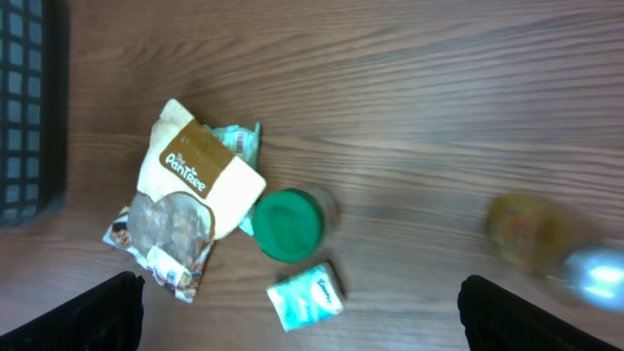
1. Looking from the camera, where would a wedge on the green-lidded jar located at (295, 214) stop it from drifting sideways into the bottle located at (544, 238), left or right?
right
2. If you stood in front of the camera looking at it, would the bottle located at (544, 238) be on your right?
no
